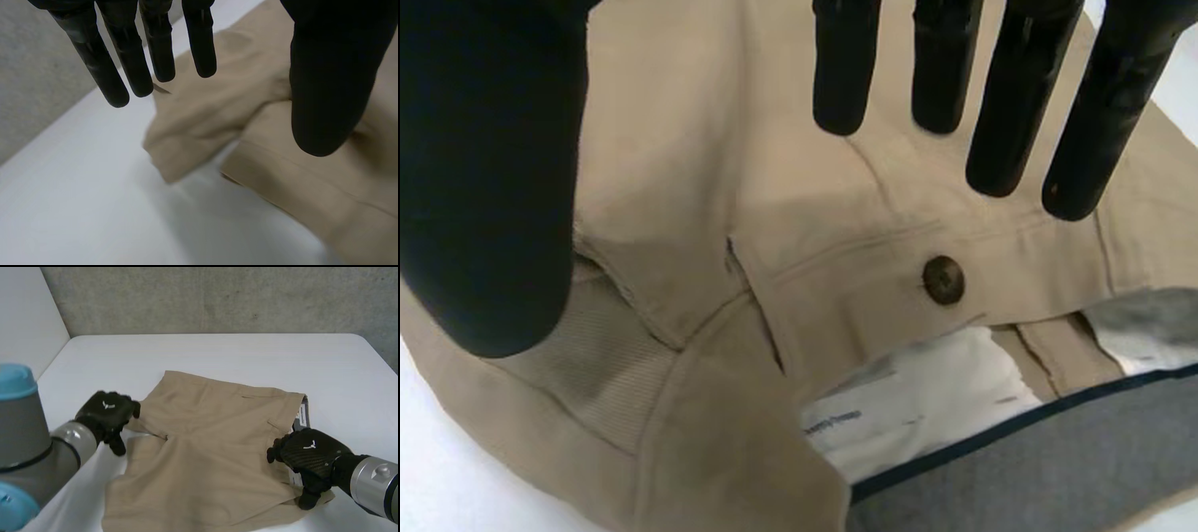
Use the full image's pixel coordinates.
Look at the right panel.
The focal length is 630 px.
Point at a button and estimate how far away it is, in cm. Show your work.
Pixel: (944, 280)
Edge pixels: (922, 280), (965, 280)
Span in pixels = 965 − 922 = 43 px
True span ≈ 1.7 cm
Distance = focal length × true span ÷ span in pixels = 630 × 1.7 ÷ 43 = 24.9 cm
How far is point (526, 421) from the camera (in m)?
0.163
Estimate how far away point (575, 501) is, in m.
0.158
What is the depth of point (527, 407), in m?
0.164
